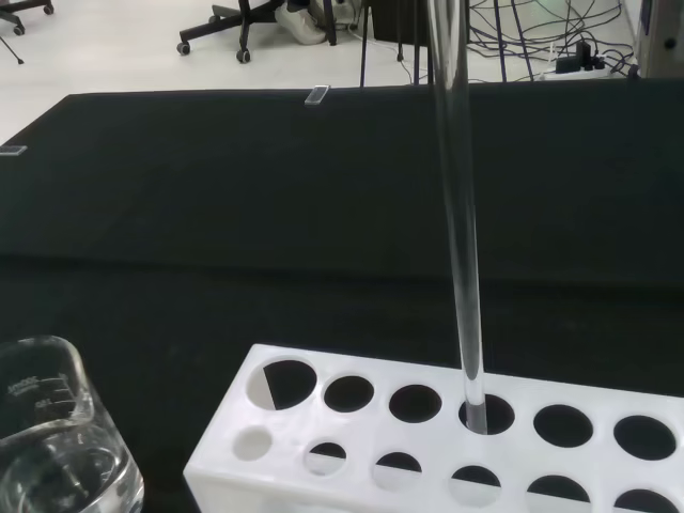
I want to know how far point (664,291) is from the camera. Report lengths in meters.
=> 0.42 meters
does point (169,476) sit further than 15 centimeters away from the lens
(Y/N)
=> Y
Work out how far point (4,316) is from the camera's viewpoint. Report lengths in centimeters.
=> 49 centimeters
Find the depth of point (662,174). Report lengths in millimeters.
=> 526 millimeters
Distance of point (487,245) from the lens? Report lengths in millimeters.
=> 484 millimeters
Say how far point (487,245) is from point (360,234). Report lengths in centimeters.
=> 10 centimeters
